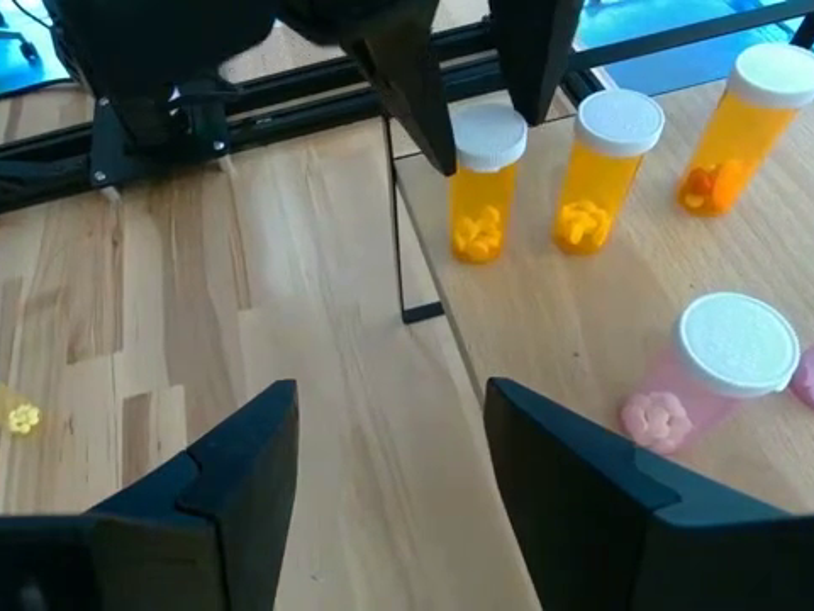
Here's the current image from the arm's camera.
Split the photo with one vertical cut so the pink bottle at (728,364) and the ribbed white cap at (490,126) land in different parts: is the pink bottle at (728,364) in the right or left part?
right
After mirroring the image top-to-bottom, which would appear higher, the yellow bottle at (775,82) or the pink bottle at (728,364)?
the pink bottle
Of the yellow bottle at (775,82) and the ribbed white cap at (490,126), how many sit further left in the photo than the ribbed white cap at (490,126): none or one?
none
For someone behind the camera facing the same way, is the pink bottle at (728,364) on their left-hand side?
no
